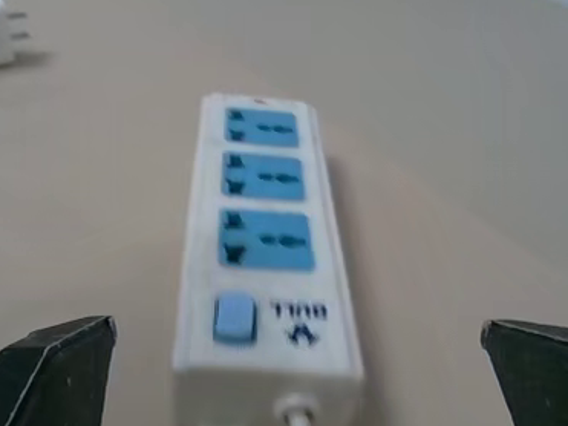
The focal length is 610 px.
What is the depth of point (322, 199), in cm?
22.8
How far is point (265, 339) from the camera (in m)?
0.17
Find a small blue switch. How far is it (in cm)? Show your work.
Position in the image: (233, 316)
Edge pixels: (213, 318), (256, 318)
Apparent size = 256 - 213 = 43 px
Real size ≈ 1.2 cm
Depth = focal length * real size / apparent size = 610 * 1.2 / 43 = 17.0 cm
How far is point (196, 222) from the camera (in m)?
0.21
